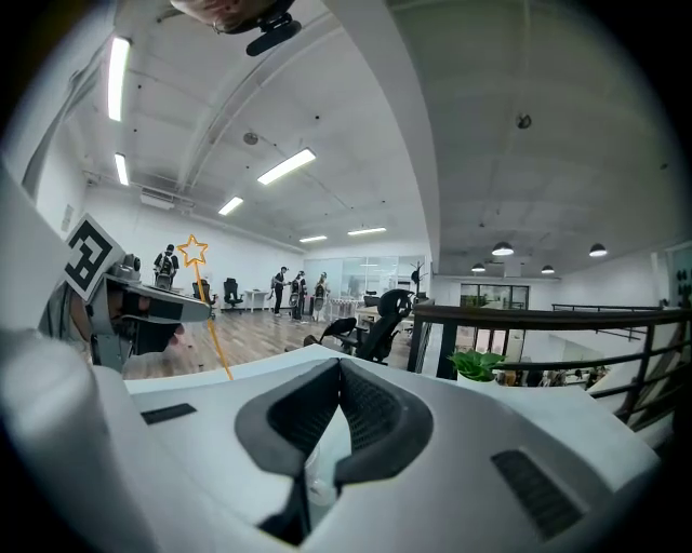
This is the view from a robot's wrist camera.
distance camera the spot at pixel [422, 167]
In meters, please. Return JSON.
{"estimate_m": 1.16}
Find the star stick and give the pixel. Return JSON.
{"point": [196, 253]}
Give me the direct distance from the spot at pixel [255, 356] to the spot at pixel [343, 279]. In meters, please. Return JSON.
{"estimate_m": 3.76}
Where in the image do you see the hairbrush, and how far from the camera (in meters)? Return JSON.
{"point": null, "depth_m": null}
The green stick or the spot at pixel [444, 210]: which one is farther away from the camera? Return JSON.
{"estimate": null}
